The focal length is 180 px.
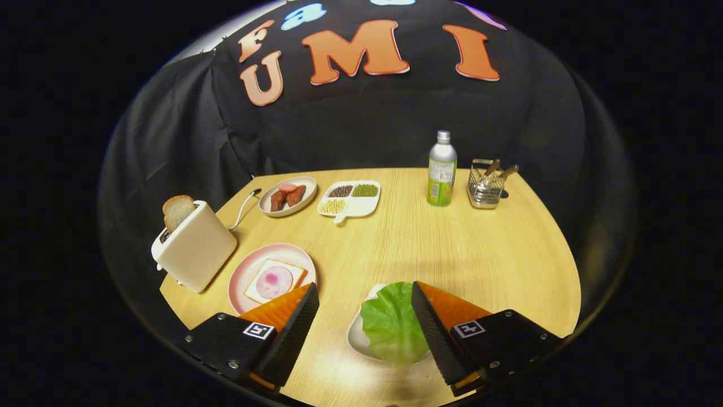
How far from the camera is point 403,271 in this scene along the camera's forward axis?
12.14 inches

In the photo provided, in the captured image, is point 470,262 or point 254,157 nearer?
point 470,262

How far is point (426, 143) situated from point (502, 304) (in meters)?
0.604

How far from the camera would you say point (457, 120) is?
0.507 meters

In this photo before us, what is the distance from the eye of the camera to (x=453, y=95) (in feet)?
1.465

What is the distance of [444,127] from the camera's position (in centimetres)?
54.0

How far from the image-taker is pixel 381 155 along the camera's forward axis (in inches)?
27.30

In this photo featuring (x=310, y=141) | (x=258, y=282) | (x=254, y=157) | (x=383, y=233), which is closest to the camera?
(x=258, y=282)

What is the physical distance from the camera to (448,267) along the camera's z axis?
29.4 cm

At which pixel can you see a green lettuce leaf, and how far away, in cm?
[393, 322], 21.7 cm

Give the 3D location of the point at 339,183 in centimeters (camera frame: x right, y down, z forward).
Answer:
(-8.6, -9.9, 57.5)

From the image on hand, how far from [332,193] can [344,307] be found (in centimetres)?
36.5

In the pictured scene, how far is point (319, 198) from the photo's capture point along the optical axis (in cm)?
54.4

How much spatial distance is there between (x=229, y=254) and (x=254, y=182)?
52.4 centimetres

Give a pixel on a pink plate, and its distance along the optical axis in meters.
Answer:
(243,277), 0.306 meters

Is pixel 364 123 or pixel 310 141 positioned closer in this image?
pixel 364 123

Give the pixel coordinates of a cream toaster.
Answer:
(195, 249)

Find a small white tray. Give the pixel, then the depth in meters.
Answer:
(357, 338), 0.212 meters

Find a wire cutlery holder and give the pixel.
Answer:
[487,186]

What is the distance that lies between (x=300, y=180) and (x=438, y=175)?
0.474m

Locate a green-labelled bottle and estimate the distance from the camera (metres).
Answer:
(441, 169), 0.354 metres

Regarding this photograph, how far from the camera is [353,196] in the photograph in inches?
19.51

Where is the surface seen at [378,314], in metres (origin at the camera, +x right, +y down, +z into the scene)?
(0.016, 0.174, 0.231)
